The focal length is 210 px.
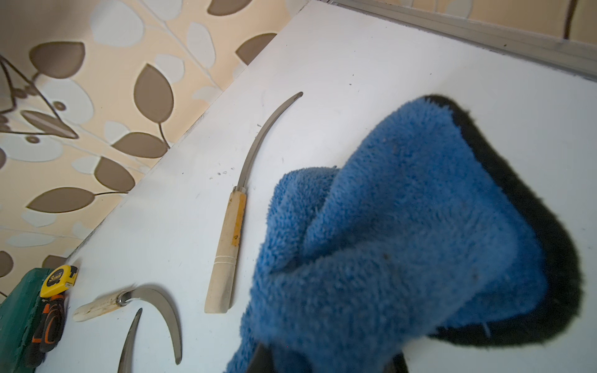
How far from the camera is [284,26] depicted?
47.4 cm

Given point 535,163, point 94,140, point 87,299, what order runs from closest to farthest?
point 535,163, point 87,299, point 94,140

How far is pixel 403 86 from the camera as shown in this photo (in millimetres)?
229

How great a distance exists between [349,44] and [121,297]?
19.80 inches

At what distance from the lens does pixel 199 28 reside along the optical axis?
41.8 cm

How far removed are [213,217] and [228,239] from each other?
2.76 inches

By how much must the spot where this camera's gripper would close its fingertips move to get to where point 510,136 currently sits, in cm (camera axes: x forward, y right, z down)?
(6.4, 15.7, -8.3)

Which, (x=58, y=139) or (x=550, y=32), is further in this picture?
(x=58, y=139)

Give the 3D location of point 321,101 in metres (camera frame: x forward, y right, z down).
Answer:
(0.289, 0.025, -0.104)

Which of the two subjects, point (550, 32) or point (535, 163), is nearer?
point (535, 163)

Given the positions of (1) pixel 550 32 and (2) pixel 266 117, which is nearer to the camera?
(1) pixel 550 32

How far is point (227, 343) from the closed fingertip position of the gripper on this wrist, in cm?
16.9

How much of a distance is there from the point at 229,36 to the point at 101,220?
562 millimetres

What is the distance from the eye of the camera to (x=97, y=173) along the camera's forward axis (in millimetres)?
495

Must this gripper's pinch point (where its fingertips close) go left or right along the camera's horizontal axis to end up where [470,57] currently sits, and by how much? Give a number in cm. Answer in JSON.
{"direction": "right", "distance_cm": 16.1}

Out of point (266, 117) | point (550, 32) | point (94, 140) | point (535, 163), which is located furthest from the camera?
point (94, 140)

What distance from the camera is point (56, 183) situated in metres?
0.474

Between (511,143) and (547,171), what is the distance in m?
0.028

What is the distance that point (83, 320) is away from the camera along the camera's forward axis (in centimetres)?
37.0

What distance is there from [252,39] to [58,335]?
0.666 m

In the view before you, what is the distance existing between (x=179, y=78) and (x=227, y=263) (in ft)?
1.339

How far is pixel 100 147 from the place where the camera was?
46.6 centimetres

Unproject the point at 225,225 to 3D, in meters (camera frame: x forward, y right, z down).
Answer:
(0.264, -0.098, 0.050)

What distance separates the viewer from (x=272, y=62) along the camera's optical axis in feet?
1.382

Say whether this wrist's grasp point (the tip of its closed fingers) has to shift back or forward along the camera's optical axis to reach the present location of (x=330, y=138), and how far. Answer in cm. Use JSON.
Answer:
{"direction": "forward", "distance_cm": 15.7}

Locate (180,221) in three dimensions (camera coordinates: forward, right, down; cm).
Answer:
(35.0, -20.6, 6.1)

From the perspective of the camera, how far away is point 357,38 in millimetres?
305
